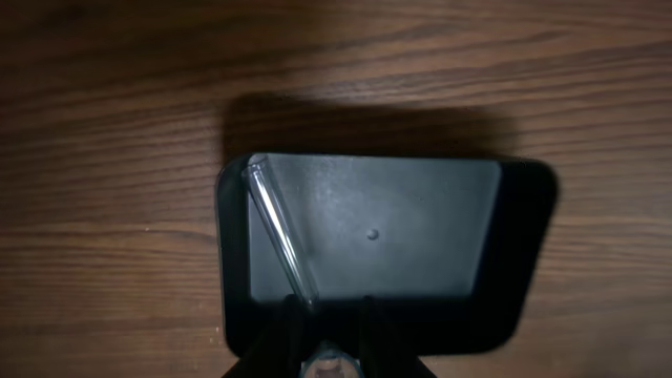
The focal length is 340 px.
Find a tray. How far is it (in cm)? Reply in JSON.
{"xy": [521, 261], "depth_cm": 20.8}
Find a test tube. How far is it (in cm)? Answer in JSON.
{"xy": [279, 233], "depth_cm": 21.1}
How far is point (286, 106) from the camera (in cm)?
19.2
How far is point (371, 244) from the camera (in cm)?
22.5
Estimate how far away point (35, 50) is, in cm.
17.0
